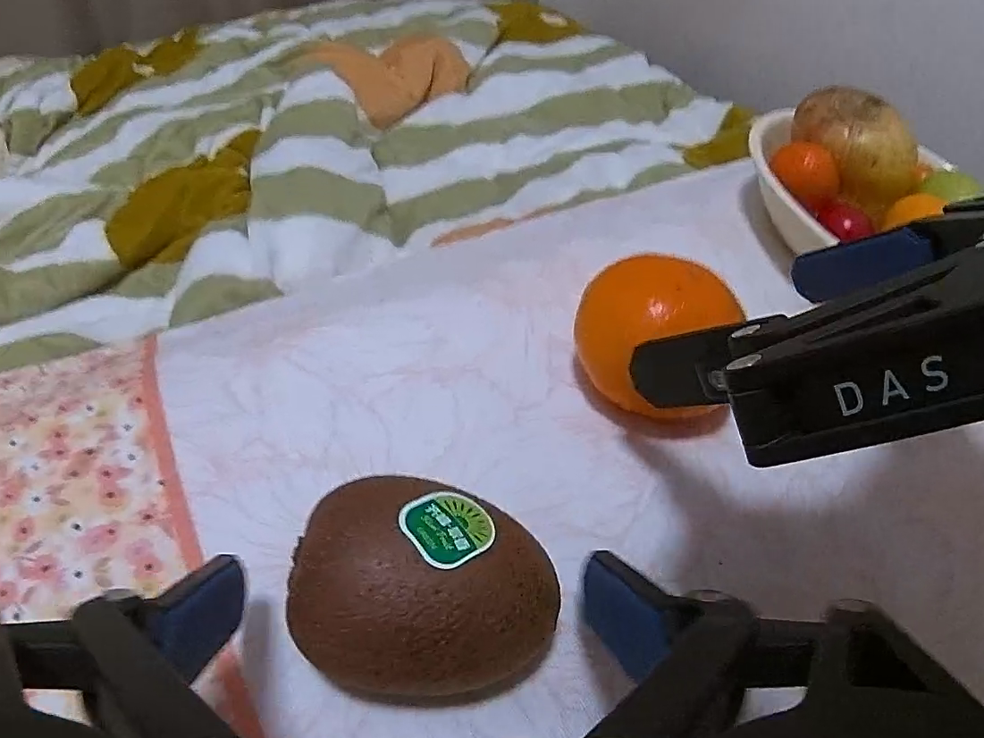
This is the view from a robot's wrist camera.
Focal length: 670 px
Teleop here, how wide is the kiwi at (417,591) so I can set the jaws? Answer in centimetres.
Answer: 6.1 cm
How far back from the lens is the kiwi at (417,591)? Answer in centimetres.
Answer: 13.5 cm
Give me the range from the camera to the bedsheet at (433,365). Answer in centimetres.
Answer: 22.6 cm
